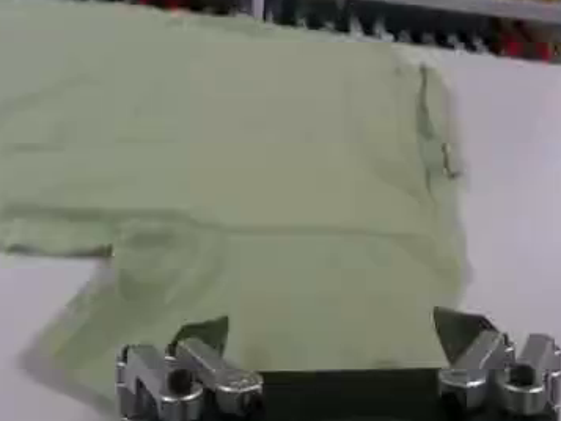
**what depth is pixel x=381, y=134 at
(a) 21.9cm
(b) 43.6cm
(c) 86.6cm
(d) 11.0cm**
b

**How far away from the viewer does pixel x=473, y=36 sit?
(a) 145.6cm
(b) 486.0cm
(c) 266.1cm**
a

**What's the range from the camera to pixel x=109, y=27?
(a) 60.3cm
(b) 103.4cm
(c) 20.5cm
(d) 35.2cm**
a

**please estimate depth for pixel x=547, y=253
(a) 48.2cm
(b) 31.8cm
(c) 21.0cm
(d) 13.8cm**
b

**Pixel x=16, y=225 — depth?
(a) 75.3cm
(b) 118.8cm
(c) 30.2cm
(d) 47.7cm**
c

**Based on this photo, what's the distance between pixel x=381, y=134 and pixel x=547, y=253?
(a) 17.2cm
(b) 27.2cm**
a

